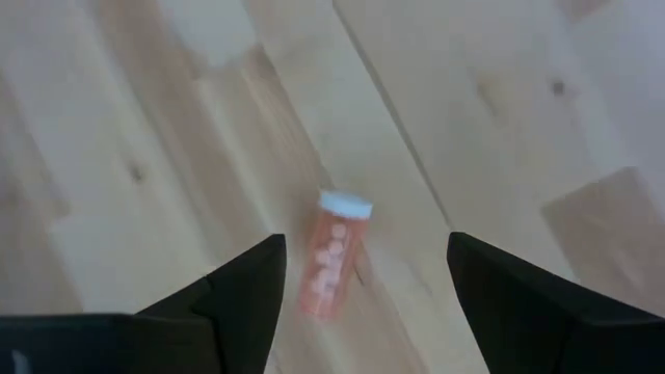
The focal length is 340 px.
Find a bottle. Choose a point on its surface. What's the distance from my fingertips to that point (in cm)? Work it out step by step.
Where the fingertips would meet: at (366, 249), depth ≈ 11.0 cm
Bottle: at (331, 255), depth ≈ 18.5 cm
Forward = object depth − fingertip depth = 18.5 − 11.0 = 7.5 cm
Right of the fingertips ≈ -1.2 cm
Down from the fingertips ≈ 1.6 cm
Distance = √(forward² + right² + down²) = √(7.5² + (-1.2)² + 1.6²) = 7.8 cm
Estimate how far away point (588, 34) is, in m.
0.16
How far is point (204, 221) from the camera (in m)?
0.20
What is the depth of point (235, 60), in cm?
19.0
